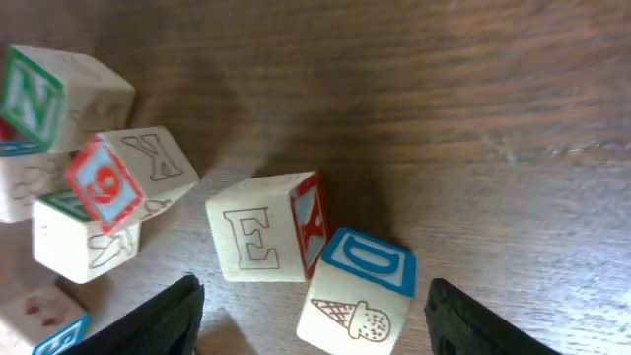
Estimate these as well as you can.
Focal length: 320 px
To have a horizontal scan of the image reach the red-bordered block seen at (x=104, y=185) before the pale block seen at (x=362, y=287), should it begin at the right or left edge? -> left
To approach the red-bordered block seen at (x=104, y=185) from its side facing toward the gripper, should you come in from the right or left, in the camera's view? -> right
